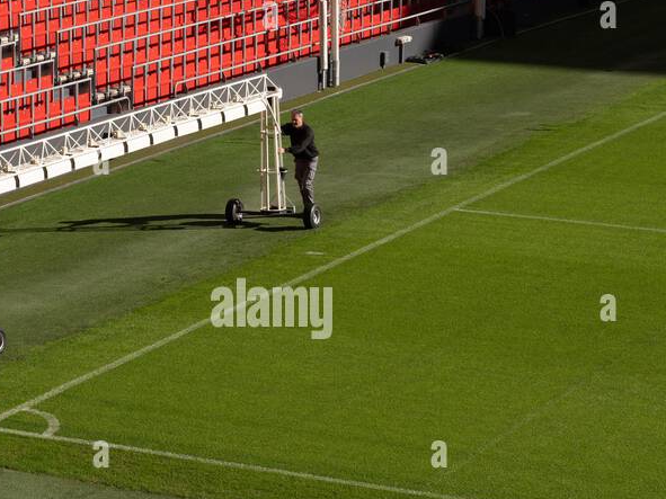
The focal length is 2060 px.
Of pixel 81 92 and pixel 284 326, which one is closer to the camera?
pixel 284 326

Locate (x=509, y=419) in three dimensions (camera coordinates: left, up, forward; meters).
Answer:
(-1.79, -1.72, 20.80)

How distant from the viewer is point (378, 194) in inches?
1183

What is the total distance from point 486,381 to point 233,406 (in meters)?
2.79

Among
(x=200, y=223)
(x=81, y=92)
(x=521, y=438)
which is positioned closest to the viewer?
(x=521, y=438)

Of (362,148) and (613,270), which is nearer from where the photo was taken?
(613,270)

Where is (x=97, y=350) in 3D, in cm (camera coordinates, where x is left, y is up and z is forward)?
(263, -113, 2295)

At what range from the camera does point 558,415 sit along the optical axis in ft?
68.6

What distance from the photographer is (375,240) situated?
27592 mm

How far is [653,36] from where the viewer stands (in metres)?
42.2

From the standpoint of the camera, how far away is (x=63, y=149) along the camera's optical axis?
27.8 m

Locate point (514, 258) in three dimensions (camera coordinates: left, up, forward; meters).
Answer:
(-2.34, -0.12, 26.68)

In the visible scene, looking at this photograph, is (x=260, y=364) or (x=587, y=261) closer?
(x=260, y=364)

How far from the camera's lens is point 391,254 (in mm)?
26915

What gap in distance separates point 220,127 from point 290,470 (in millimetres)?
15690

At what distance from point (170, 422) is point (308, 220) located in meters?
7.90

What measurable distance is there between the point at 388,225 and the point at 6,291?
18.8 ft

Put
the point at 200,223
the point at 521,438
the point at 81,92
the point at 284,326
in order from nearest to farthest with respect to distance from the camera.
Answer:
the point at 521,438
the point at 284,326
the point at 200,223
the point at 81,92

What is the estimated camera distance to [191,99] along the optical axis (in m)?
30.9

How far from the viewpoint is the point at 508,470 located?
1943 centimetres

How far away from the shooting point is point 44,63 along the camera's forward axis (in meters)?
33.2

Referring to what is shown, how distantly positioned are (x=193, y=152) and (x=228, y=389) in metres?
11.6

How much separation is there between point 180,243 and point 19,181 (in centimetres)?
347
